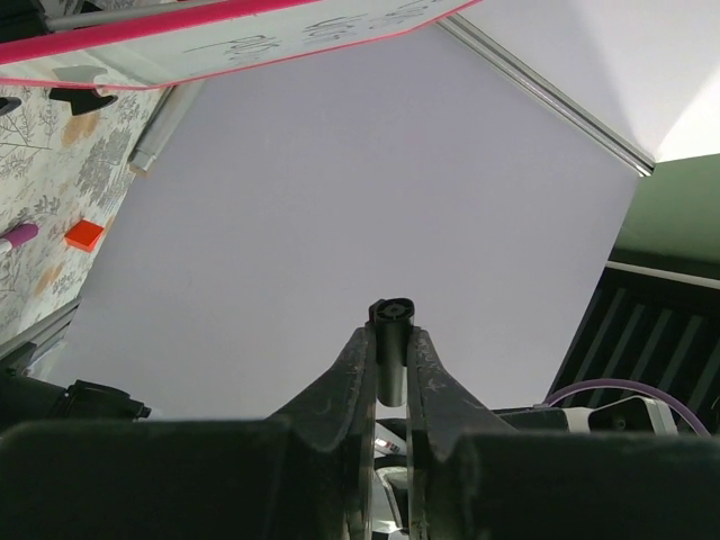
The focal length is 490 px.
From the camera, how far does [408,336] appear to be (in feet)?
0.43

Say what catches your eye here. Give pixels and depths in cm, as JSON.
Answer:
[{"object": "black cap", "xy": [390, 309], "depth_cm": 14.0}]

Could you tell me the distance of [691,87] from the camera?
74.4 cm

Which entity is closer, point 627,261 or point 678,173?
point 678,173

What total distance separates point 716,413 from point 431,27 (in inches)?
67.58

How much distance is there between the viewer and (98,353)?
2.765ft

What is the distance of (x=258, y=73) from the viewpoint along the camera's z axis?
0.84 meters

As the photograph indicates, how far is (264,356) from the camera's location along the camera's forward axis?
91.1 cm

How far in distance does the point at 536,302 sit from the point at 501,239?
169 mm

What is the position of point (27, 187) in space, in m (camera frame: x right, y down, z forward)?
(-0.254, -0.063, 0.388)

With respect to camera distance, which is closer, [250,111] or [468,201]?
[250,111]

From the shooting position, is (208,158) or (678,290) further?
(678,290)

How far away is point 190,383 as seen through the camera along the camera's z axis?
885mm

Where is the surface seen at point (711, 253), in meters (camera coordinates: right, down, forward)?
(1.376, -0.064, 1.782)

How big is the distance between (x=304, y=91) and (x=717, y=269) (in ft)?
6.05

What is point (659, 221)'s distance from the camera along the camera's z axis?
1786 millimetres

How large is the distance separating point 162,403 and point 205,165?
42.3 cm

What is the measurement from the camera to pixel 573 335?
108.4cm
